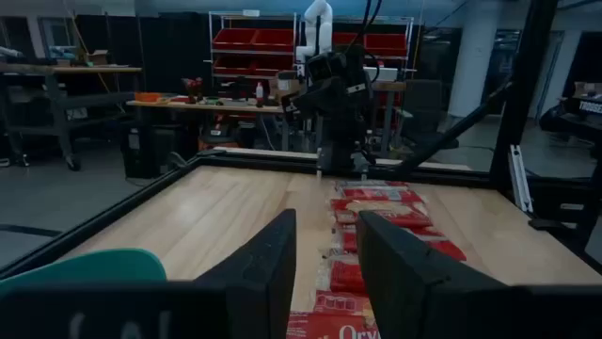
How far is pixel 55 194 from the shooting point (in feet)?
9.237

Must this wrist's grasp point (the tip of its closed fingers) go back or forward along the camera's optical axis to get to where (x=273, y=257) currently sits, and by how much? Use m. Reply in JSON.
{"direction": "back", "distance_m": 0.040}

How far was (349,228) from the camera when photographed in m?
0.488

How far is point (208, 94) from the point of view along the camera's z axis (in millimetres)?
3615

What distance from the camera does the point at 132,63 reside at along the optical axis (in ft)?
14.373

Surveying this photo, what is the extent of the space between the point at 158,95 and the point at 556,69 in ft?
18.938

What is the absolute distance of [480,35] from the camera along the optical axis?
15.056 ft

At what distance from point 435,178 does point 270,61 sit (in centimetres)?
372.7

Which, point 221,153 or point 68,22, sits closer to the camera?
point 221,153

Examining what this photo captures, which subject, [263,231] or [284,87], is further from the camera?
[284,87]

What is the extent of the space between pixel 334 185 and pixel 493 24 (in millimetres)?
5284

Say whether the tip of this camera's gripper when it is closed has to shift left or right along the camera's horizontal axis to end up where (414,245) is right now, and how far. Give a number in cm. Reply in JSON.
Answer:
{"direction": "right", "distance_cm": 1.8}

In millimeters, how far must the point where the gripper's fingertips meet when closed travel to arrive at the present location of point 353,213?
437

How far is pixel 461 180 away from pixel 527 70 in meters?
0.267

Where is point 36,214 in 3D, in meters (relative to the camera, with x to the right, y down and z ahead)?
(-2.159, 0.333, 2.436)

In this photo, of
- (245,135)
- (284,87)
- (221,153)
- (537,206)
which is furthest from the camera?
(245,135)

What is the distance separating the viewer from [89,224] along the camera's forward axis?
0.461 m

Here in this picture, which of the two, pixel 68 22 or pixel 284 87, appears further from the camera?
pixel 68 22

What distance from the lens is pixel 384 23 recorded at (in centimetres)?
437.1

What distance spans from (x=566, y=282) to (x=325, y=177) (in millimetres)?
477

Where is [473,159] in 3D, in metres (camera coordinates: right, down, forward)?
(1.893, -0.148, 3.362)

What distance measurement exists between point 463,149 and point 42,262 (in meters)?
4.008

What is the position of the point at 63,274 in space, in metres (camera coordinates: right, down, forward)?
(-0.163, 0.069, 0.205)

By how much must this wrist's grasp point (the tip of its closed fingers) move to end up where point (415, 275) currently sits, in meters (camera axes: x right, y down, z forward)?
(0.014, 0.003, -0.046)

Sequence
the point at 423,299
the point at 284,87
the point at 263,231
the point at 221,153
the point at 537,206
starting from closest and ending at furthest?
1. the point at 423,299
2. the point at 263,231
3. the point at 537,206
4. the point at 221,153
5. the point at 284,87

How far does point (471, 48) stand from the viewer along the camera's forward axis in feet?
15.194

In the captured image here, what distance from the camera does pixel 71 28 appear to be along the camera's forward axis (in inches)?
170.22
